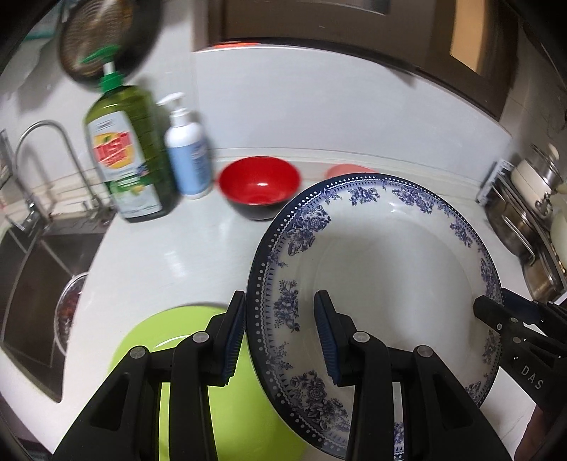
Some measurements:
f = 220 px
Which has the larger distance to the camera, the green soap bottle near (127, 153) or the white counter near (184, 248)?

white counter

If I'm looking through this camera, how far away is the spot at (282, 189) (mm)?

305

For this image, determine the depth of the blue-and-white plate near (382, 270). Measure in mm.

121

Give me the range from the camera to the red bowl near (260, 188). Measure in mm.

317

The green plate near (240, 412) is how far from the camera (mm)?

151

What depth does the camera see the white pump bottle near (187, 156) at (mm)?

263

